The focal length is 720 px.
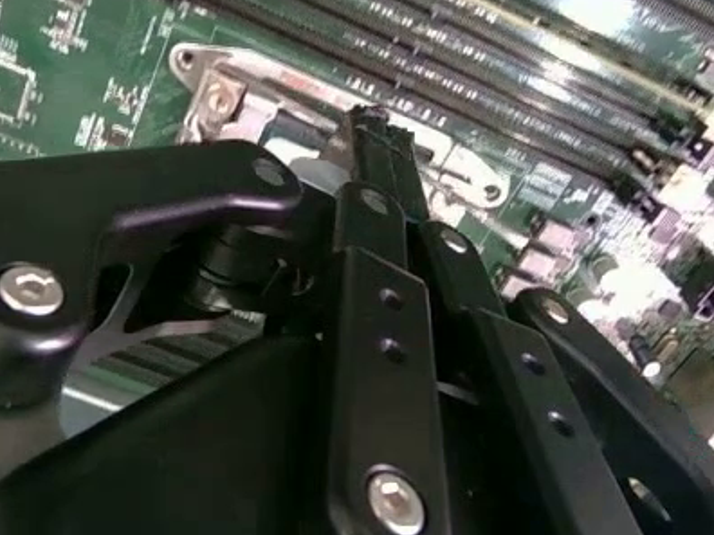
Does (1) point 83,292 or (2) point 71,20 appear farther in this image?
(2) point 71,20

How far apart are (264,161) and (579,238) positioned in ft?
0.429

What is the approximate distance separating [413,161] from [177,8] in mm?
78

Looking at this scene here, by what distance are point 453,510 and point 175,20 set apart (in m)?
0.147

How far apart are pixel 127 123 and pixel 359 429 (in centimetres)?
14.9

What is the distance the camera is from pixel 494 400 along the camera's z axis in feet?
0.303

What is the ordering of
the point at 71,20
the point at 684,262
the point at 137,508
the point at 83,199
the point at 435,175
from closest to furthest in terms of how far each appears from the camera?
the point at 137,508 → the point at 83,199 → the point at 71,20 → the point at 435,175 → the point at 684,262

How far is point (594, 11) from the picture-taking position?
0.182m

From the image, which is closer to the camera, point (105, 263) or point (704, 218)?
point (105, 263)

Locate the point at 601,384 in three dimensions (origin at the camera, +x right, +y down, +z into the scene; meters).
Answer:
(0.037, 0.018, 0.113)

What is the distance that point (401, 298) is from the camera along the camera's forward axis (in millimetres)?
98

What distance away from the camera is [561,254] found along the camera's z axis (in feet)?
0.722

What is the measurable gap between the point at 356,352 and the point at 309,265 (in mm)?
34

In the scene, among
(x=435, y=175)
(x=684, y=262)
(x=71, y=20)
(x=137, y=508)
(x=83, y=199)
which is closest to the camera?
(x=137, y=508)

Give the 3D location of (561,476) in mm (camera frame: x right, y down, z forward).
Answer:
(22, 22, 80)

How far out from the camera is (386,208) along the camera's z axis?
12.6 centimetres

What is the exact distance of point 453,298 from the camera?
0.113 metres

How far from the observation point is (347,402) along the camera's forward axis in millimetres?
76

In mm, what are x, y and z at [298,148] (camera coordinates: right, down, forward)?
(-16, -32, 192)

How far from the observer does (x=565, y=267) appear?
0.224 meters

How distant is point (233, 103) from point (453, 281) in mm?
97

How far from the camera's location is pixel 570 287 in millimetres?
228

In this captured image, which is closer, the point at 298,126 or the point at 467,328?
the point at 467,328
